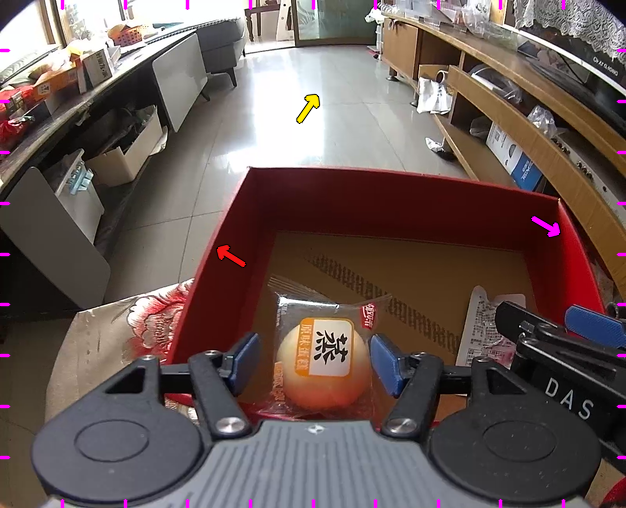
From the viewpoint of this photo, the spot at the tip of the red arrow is 18.2 centimetres away.
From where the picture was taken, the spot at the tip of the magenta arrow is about 18.5 centimetres away.
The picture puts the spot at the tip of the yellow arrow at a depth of 108.0 centimetres.
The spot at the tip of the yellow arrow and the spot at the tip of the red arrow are 115.5 centimetres apart.
